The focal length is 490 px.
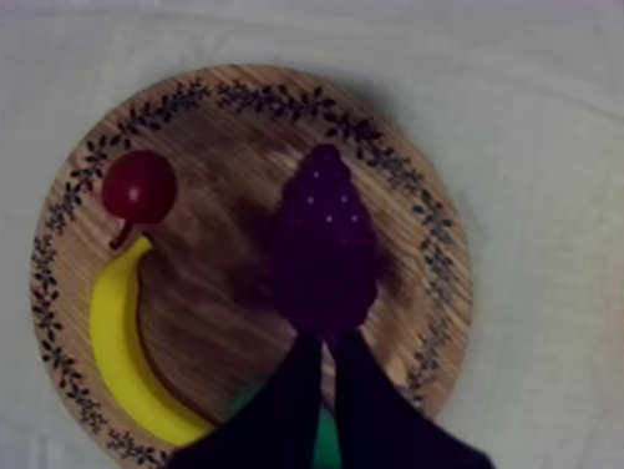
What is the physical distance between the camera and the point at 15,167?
0.312 meters

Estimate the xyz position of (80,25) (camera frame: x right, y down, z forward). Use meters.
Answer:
(-0.176, -0.155, 0.309)

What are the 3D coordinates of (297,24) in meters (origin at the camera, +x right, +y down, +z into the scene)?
(-0.012, -0.142, 0.307)

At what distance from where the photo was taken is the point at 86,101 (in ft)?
1.017

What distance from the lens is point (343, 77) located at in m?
0.308

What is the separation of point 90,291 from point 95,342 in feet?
0.140

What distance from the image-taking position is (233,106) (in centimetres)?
30.2

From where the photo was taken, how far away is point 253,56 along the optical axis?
30.8 cm

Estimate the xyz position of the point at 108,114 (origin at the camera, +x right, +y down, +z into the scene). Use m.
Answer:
(-0.140, -0.082, 0.304)

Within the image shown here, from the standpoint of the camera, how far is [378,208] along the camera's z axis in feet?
0.988

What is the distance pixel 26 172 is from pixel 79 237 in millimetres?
70

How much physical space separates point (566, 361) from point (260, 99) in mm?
282

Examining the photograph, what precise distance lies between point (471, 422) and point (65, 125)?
0.358m

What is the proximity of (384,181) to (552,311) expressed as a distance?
0.152m

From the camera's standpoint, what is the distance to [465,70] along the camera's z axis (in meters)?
0.307

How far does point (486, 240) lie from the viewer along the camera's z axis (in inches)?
12.15

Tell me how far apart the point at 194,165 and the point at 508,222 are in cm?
21.3

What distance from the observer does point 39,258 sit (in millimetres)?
306
